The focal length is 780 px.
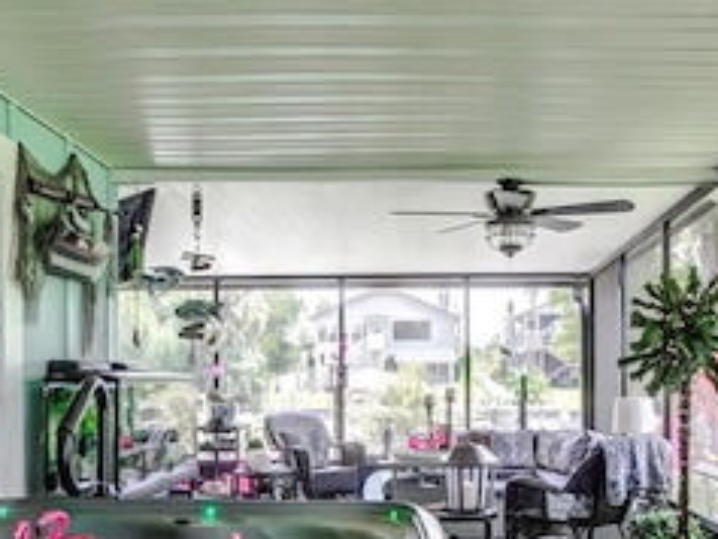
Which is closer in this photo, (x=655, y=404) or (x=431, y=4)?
(x=431, y=4)

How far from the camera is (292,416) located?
28.6ft

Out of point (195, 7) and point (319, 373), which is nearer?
point (195, 7)

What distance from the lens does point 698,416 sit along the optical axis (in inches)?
219

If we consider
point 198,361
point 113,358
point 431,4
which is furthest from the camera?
point 198,361

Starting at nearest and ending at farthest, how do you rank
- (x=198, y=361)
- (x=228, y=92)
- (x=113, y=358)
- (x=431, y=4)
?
(x=431, y=4) < (x=228, y=92) < (x=113, y=358) < (x=198, y=361)

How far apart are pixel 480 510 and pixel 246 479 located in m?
2.12

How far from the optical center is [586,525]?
16.6 ft

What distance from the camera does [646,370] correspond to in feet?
14.3

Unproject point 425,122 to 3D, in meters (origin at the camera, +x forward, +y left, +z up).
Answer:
(3.99, -0.34, 0.69)

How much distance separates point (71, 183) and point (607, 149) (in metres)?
2.90

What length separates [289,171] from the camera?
15.7 ft

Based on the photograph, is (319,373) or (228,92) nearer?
(228,92)

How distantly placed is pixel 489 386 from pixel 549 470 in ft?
6.27

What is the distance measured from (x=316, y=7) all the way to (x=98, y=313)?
261cm

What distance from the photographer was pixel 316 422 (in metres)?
8.75

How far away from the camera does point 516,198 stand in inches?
194

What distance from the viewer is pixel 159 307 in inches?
309

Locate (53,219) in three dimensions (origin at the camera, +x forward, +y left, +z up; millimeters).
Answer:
(4022, 1502, 211)

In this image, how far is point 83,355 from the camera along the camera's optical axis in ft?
14.7

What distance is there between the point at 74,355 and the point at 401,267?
17.1 ft

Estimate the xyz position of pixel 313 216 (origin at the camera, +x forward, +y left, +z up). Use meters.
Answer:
(6.51, 0.35, 0.38)

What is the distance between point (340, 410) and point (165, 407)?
2.38m
